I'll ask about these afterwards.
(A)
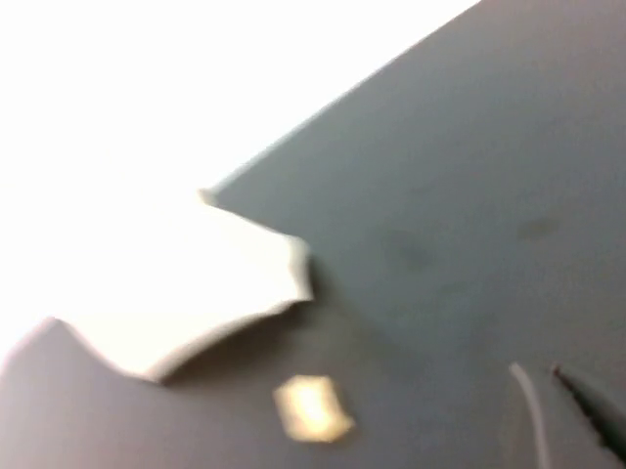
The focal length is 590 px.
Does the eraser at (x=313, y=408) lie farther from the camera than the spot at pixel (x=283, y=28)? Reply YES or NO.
NO
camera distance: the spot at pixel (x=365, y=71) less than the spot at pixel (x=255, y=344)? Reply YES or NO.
NO
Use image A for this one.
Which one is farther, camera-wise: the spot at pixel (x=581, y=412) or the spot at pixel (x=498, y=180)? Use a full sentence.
Between the spot at pixel (x=581, y=412) and the spot at pixel (x=498, y=180), the more distant from the lens is the spot at pixel (x=498, y=180).
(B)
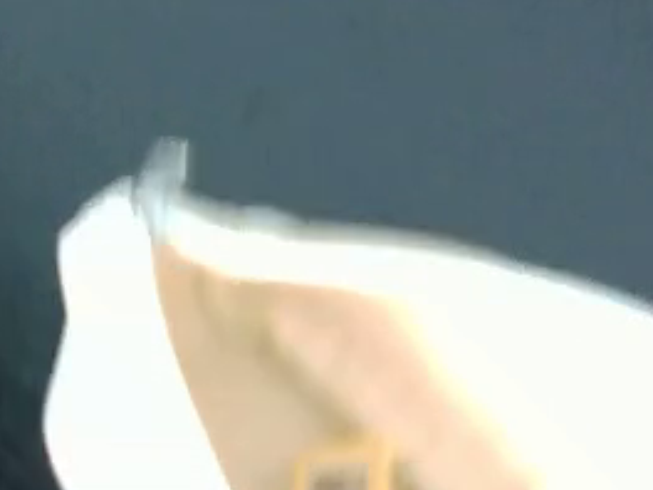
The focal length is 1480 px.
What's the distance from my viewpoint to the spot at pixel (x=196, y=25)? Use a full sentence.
The range from the camera to the spot at pixel (x=196, y=25) is 342 millimeters.
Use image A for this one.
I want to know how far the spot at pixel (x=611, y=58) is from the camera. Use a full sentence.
In camera coordinates, the spot at pixel (x=611, y=58) has a depth of 385 millimeters.
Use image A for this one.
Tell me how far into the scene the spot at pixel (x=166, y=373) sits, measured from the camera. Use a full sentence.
The spot at pixel (x=166, y=373) has a depth from the camera of 440 millimeters.
